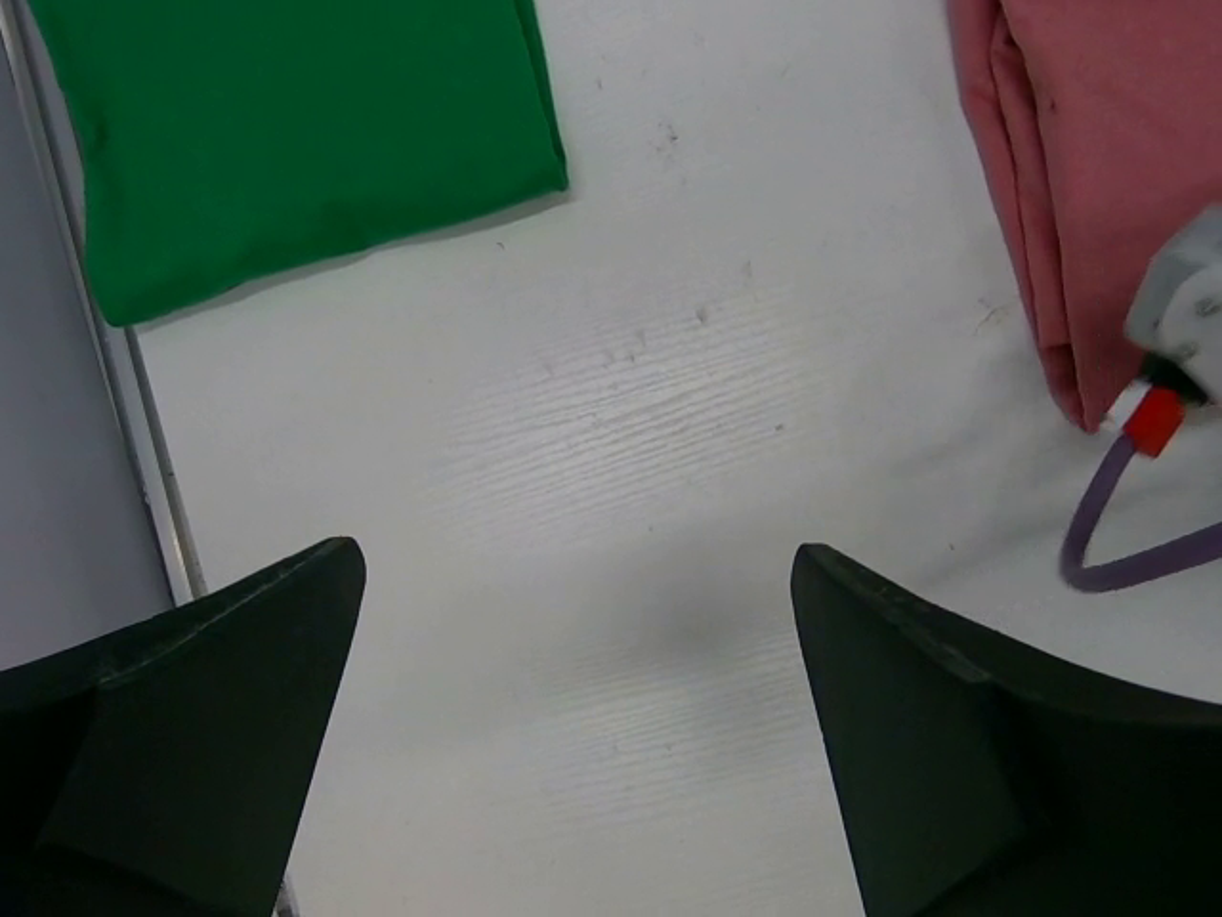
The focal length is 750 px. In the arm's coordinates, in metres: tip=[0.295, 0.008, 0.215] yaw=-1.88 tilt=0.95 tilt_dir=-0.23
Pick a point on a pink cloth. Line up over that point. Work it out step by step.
Pink cloth: at (1093, 96)
Where the gripper would land: (636, 535)
Offset right in the picture ≈ 0.185 m
Offset up in the picture ≈ 0.179 m
Picture right, in the arm's axes = (cos(yaw), sin(yaw)) = (cos(-1.88), sin(-1.88)) = (-0.304, -0.953)
Picture up, in the arm's axes = (-sin(yaw), cos(yaw)) = (0.953, -0.304)
Move = offset right × picture right + offset up × picture up = 0.185 × (-0.304, -0.953) + 0.179 × (0.953, -0.304) = (0.114, -0.231) m
Target = tip + move = (0.295, 0.008) + (0.114, -0.231) = (0.409, -0.223) m
Length of the move = √(0.114² + (-0.231)²) = 0.258 m
Already lined up (within 0.02 m)? 0.258 ≥ 0.02, so no
